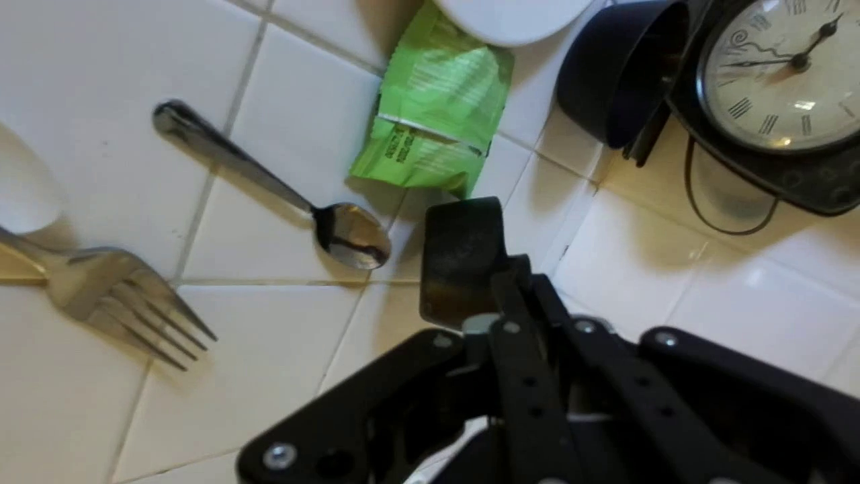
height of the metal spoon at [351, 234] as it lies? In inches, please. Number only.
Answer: 0.7
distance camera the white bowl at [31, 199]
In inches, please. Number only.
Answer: 5.9
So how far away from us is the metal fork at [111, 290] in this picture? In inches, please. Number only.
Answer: 7.2
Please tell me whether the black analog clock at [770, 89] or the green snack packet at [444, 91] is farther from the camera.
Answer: black analog clock
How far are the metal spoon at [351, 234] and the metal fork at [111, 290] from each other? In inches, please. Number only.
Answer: 4.1
